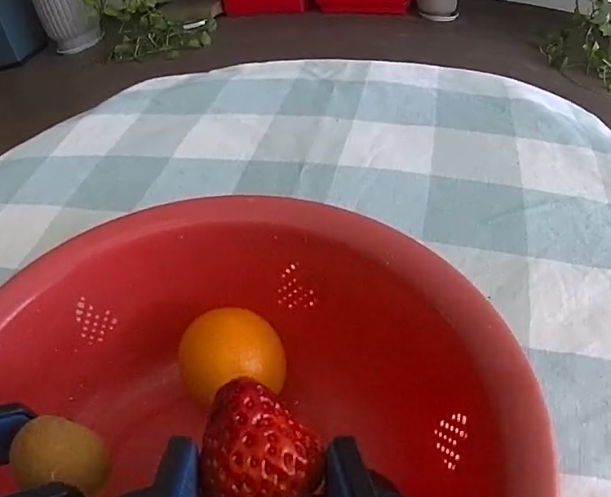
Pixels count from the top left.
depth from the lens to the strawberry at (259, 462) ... 4.2 inches
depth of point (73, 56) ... 76.9 inches
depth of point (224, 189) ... 11.2 inches
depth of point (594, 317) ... 7.8 inches
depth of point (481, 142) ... 11.7 inches
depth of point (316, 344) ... 7.2 inches
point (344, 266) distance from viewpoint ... 6.7 inches
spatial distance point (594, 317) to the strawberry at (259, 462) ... 6.7 inches
